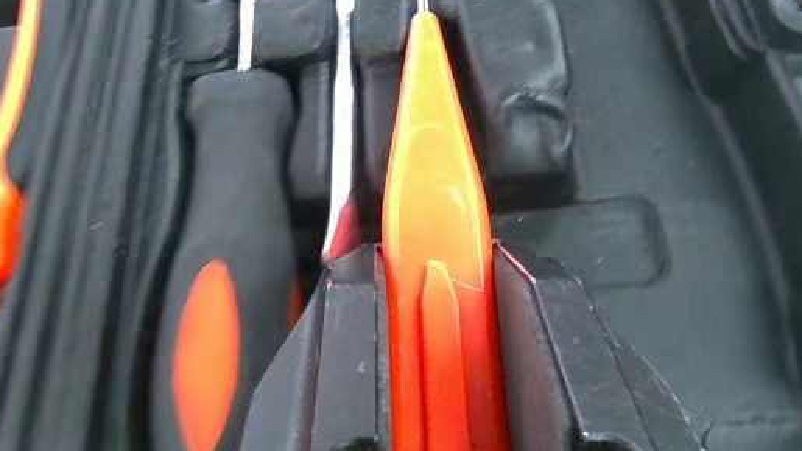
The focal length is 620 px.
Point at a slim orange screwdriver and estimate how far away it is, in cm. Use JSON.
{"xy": [435, 171], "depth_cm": 9.7}
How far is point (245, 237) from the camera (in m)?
0.113
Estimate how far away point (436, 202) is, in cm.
9.4
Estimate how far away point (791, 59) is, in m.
0.114
